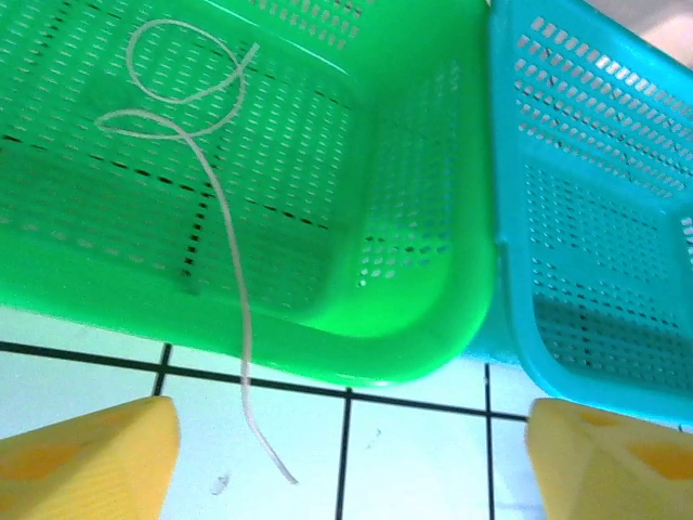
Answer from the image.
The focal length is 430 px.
Input: Would the gripper's fingertips be past the green basket at (352, 165) after a 0.096 m push forward?
Output: No
Input: Left or right: which way does the green basket at (352, 165) travel to reach the light blue basket at (592, 107) in this shot?
Output: right
Input: do the fingertips overshoot the light blue basket at (592, 107) when the gripper goes 0.2 m forward?
Output: No
